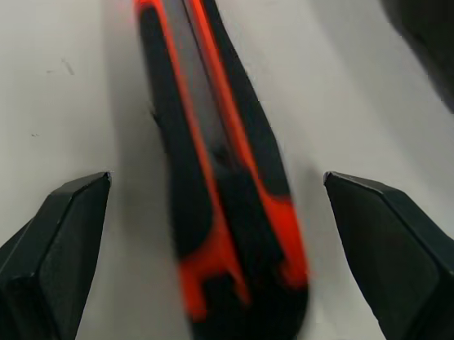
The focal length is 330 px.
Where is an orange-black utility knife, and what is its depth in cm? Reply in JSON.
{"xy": [238, 245], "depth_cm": 7.5}
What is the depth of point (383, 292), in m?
0.07
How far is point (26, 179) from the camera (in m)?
0.10
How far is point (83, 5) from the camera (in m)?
0.12
